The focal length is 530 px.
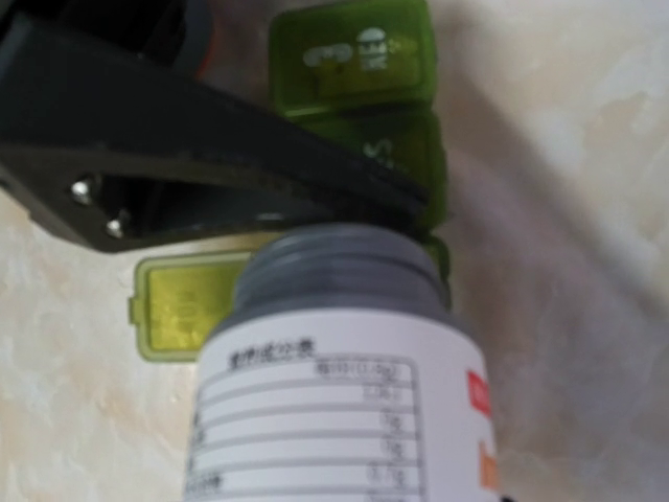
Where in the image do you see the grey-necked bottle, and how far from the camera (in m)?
(345, 396), 0.066 m

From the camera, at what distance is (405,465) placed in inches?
2.44

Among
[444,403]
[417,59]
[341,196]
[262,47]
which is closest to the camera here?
[444,403]

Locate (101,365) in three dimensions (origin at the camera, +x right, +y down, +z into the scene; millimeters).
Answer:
(-76, 38, 169)

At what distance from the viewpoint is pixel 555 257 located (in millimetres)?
131

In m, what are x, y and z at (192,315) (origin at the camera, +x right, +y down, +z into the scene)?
(-0.035, 0.016, 0.133)

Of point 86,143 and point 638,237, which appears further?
point 638,237

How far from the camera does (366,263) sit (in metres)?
0.087

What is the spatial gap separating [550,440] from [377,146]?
0.086 meters

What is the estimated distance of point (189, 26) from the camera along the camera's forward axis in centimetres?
16.5

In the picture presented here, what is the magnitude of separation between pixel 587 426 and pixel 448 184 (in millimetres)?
73

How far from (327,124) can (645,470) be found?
0.118 metres

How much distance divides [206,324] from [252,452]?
0.234ft

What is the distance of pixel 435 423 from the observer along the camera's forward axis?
67 millimetres

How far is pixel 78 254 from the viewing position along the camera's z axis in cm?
17.6

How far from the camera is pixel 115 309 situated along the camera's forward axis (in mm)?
169

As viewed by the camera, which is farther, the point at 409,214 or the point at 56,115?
the point at 409,214

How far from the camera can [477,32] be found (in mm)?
142
